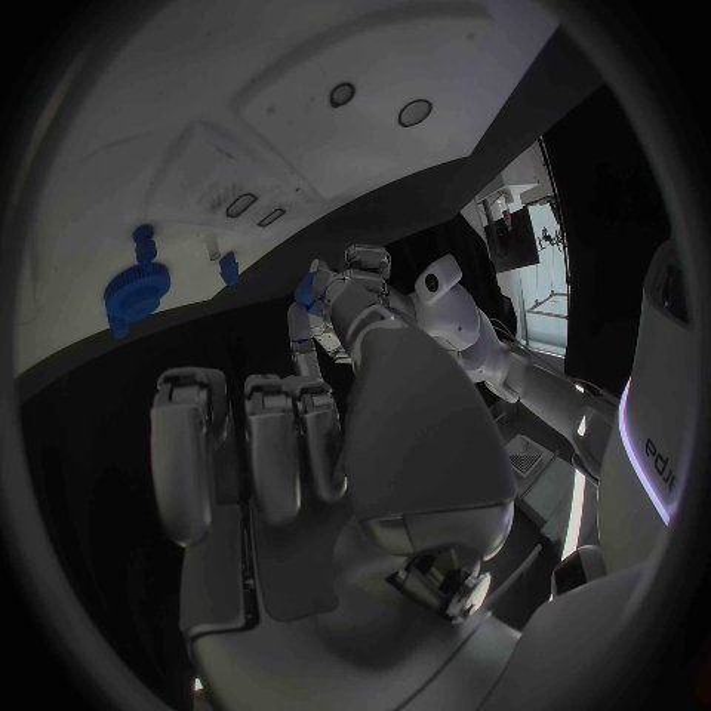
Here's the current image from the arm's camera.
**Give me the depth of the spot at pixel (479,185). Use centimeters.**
25.9 cm

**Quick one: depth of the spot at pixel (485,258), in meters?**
1.193 m

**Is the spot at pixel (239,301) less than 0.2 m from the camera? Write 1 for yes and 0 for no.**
0

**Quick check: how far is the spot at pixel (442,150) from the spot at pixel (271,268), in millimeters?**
294 mm

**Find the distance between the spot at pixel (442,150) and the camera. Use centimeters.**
13.4 cm

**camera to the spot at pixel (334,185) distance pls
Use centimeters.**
14.8 cm

